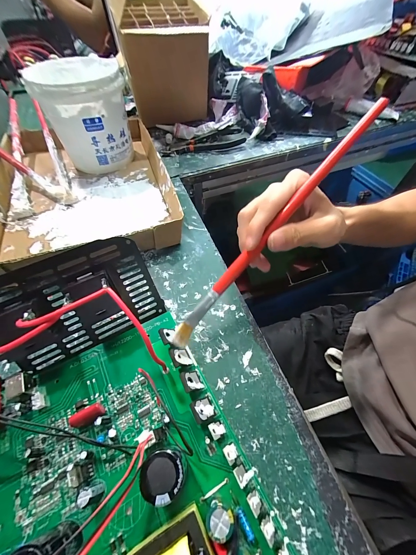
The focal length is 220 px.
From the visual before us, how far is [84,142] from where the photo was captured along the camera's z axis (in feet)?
1.070

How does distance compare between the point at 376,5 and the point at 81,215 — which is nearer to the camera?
the point at 81,215

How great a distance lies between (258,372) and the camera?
0.202 m

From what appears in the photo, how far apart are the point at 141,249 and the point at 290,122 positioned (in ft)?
1.291

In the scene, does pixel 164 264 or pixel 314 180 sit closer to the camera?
pixel 314 180

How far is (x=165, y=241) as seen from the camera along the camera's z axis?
0.900 feet

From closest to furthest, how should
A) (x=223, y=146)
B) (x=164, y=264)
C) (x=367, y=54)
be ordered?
(x=164, y=264), (x=223, y=146), (x=367, y=54)

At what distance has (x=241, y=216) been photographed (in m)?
0.203

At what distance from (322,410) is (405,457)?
0.091m

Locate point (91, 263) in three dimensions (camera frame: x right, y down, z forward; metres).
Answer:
(-0.102, -0.012, 0.195)

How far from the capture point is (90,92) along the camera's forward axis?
280mm

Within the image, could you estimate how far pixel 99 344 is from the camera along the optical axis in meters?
0.211

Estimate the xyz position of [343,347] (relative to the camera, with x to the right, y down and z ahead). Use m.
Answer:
(0.209, 0.108, 0.346)

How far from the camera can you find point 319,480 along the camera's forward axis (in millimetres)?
162

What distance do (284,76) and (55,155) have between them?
451 millimetres

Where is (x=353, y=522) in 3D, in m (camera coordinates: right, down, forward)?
(0.098, 0.165, 0.151)

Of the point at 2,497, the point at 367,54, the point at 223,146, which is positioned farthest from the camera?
the point at 367,54

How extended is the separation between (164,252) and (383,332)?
1.034 ft

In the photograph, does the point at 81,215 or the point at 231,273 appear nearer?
the point at 231,273

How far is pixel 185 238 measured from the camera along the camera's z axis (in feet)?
0.968

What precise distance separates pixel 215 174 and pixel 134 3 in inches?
12.52

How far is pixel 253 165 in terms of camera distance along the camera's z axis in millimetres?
402

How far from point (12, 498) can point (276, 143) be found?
549 millimetres
